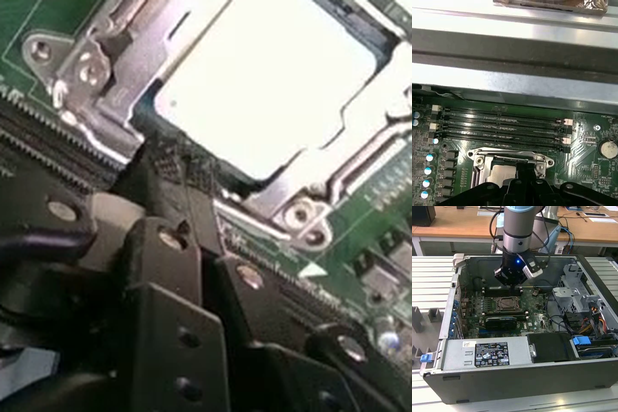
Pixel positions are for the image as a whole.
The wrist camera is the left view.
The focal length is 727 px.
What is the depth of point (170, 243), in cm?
12.4
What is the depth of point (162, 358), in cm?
8.6
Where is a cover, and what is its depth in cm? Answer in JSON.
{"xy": [323, 168], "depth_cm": 18.9}
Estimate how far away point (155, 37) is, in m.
0.170
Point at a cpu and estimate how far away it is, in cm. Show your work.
Location: (261, 72)
Edges: (212, 153), (326, 13)
Apparent size = sqrt((326 - 212)^2 + (153 - 13)^2) = 181 px
Actual size: about 4.3 cm
Depth = focal length * actual size / apparent size = 727 * 4.3 / 181 = 17.3 cm
